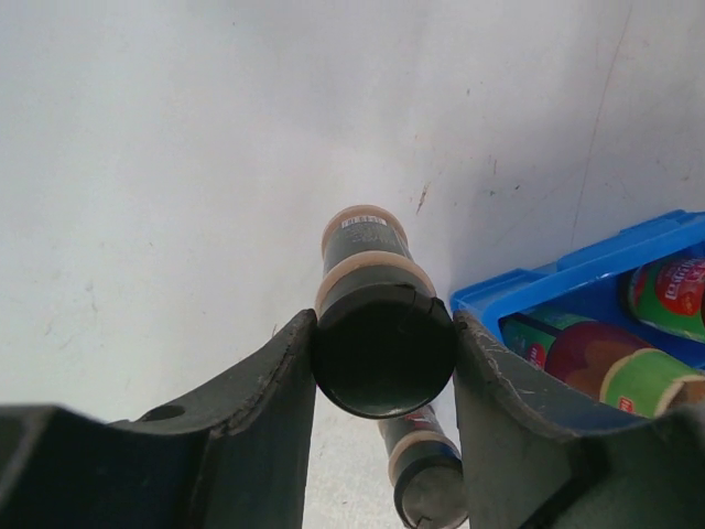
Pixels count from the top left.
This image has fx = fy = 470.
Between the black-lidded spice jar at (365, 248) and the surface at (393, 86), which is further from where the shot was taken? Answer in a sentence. Seen from the camera, of the surface at (393, 86) and the black-lidded spice jar at (365, 248) the further one is the surface at (393, 86).
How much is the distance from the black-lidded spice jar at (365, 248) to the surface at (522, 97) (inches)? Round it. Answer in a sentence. The direct distance between the black-lidded spice jar at (365, 248) and the surface at (522, 97) works out to 9 inches.
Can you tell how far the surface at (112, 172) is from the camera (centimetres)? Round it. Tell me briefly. The surface at (112, 172) sits 31 centimetres from the camera.
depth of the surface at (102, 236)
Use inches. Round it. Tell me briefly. The surface at (102, 236) is at a depth of 12 inches.
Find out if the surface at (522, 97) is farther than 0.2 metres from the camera Yes
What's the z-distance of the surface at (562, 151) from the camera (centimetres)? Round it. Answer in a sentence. The z-distance from the camera to the surface at (562, 151) is 33 centimetres.
